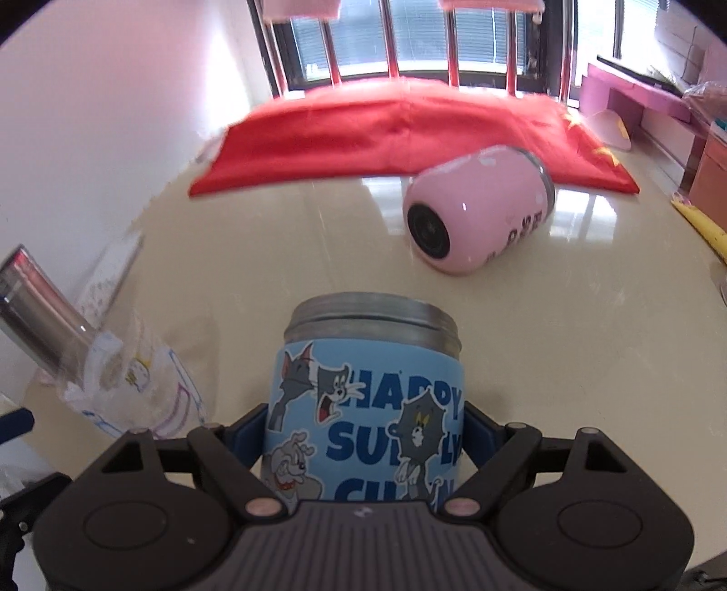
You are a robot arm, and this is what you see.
I need to know: is the table at pixel column 318, row 255 over 20 cm from the camera? (yes/no)
Answer:
yes
Determine the additional camera distance of the spot at column 154, row 169 over the spot at column 601, row 558. No need to be exact.
Answer:
43 cm
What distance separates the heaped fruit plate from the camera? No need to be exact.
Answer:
I can't spot any heaped fruit plate.
Is the spot at column 257, row 491 more in the foreground than the spot at column 502, row 567? (yes/no)
Answer:
no
Locate the pink cup with one point.
Answer:
column 477, row 214
